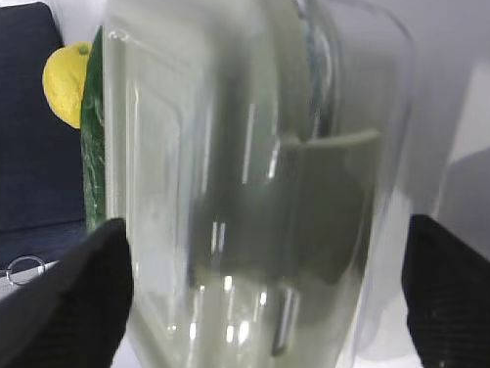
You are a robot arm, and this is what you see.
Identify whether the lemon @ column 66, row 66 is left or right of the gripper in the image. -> left
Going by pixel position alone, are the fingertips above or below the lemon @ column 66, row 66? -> below
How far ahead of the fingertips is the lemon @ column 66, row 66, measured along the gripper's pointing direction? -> around 21.6 cm
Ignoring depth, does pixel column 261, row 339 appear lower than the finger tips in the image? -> yes
